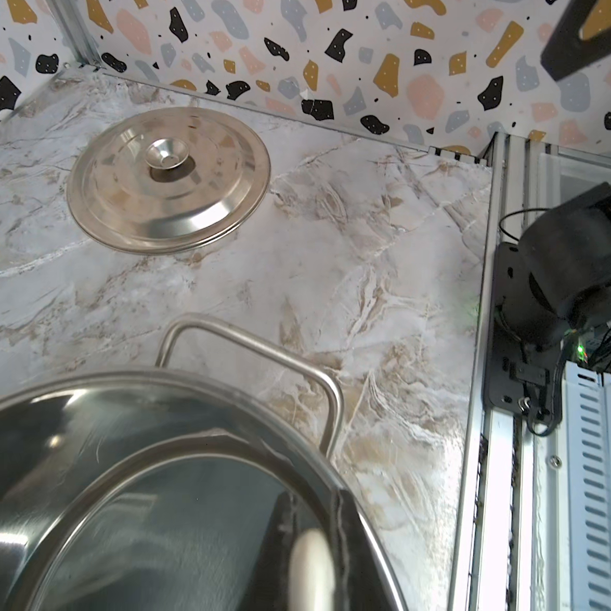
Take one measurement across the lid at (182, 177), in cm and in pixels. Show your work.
True span ≈ 25.8 cm
Edge pixels: (67, 200), (269, 160)
Span in pixels = √((269 - 67)² + (200 - 160)²) = 206 px
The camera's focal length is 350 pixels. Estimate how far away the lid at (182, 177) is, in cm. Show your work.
Depth = focal length · true span / span in pixels = 350 · 25.8 / 206 = 43.8 cm
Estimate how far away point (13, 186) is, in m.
0.45
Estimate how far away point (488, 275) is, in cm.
41.5
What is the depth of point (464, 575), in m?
0.28
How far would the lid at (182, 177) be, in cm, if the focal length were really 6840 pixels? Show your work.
Depth = focal length · true span / span in pixels = 6840 · 25.8 / 206 = 856.7 cm
